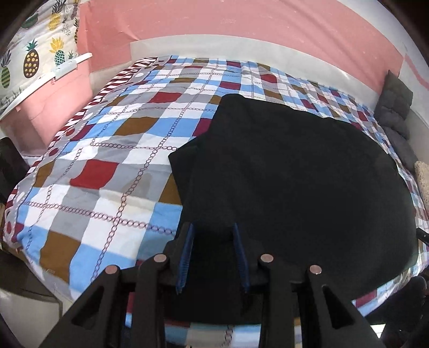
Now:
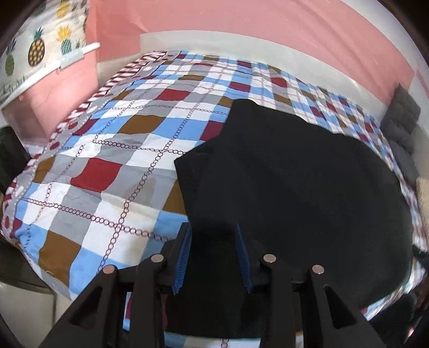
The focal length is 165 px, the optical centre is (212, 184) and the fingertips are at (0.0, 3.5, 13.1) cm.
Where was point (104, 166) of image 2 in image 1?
[102, 166]
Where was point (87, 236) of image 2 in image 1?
[87, 232]
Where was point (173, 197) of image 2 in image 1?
[168, 189]
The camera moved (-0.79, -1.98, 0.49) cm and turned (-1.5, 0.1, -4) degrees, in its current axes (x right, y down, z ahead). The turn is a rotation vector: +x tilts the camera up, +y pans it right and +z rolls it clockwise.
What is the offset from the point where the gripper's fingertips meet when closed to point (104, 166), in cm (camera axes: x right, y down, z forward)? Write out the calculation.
Match in image 1: (102, 166)
Lens distortion: too large to triangulate
Depth ~ 22.0 cm
Right of the camera ~ -17.0 cm
Down from the camera ~ -2.7 cm
From the fingertips = (right, down, depth) - fingertips = (-17.0, -2.7, 22.0) - (0.0, 3.5, 13.1) = (-17.0, -6.2, 8.9) cm
Is that point where the fingertips would close? no
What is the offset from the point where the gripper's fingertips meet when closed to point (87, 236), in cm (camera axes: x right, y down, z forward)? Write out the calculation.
Match in image 1: (87, 232)
Lens distortion: too large to triangulate
Depth ~ 15.7 cm
Right of the camera ~ -15.7 cm
Down from the camera ~ 6.6 cm
From the fingertips = (right, down, depth) - fingertips = (-15.7, 6.6, 15.7) - (0.0, 3.5, 13.1) = (-15.7, 3.1, 2.6) cm
Is that point where the fingertips would close? no
